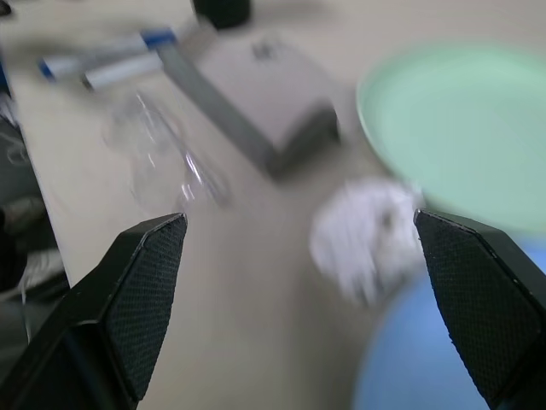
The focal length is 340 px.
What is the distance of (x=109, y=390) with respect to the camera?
0.200 feet

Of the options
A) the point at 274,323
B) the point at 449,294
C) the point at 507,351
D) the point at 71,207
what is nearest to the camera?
the point at 507,351

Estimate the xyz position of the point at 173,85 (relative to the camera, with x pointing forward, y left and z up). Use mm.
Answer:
(309, 87, 110)

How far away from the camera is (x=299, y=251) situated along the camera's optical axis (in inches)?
7.66

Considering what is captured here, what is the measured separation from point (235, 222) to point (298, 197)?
4.4 cm

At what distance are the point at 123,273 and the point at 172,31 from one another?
15.70 inches

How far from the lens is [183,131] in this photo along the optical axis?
0.268 meters

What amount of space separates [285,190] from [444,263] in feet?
0.483

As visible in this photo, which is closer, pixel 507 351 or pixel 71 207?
pixel 507 351

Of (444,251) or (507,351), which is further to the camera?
(444,251)

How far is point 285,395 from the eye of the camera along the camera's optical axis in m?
0.148

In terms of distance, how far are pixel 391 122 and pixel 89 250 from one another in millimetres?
228

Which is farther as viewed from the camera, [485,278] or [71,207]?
[71,207]

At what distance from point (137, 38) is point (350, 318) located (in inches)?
14.40

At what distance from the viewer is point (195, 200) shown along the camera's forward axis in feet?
0.740

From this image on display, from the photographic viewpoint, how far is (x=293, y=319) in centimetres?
17.2

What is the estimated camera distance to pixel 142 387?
69mm

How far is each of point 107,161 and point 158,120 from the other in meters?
0.055

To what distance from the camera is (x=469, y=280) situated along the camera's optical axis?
0.074 meters

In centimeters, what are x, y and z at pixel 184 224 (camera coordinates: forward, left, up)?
(10.4, 2.6, -0.6)

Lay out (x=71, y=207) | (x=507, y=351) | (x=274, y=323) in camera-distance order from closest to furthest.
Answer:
(x=507, y=351) → (x=274, y=323) → (x=71, y=207)

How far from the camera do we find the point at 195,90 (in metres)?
0.294

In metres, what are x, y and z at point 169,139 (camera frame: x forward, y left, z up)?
(0.264, 0.077, 0.052)
